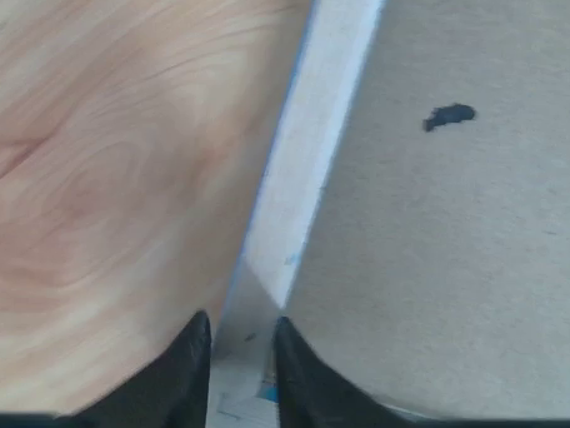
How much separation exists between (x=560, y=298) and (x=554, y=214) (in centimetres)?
2.6

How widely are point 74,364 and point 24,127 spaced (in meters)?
0.074

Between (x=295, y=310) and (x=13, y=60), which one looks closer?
(x=13, y=60)

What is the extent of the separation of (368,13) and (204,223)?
0.070m

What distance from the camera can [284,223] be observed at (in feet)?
0.498

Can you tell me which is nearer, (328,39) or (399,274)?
(328,39)

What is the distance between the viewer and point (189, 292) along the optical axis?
0.519ft

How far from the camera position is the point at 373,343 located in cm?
16.6

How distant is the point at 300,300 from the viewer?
6.38 inches

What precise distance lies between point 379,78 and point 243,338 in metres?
0.081

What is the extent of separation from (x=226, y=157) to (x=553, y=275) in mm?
101

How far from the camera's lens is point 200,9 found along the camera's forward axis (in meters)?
0.141

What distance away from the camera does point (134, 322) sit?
6.31 inches

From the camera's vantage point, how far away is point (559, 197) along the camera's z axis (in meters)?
0.158

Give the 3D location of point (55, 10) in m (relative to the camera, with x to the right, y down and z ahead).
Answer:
(-0.060, -0.053, 0.140)

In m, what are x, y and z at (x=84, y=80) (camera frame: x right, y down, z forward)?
(-0.054, -0.036, 0.144)

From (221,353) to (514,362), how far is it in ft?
0.296

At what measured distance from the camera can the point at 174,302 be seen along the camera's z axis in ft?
0.521

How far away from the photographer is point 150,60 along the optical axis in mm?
143

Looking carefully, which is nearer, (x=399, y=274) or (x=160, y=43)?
(x=160, y=43)

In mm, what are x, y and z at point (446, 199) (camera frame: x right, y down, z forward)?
(46, -4, 158)
